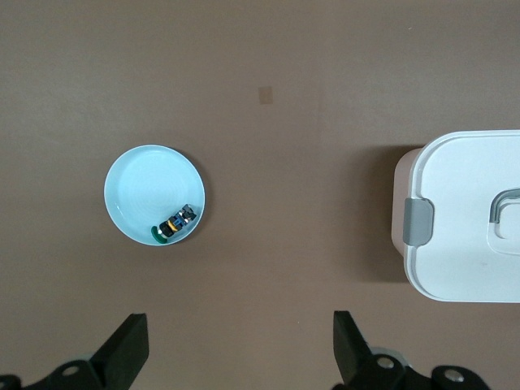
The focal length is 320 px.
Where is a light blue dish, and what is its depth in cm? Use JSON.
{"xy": [152, 180], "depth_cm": 58.3}
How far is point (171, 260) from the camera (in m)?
0.606
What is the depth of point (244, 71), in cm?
54.4
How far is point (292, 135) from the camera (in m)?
0.558
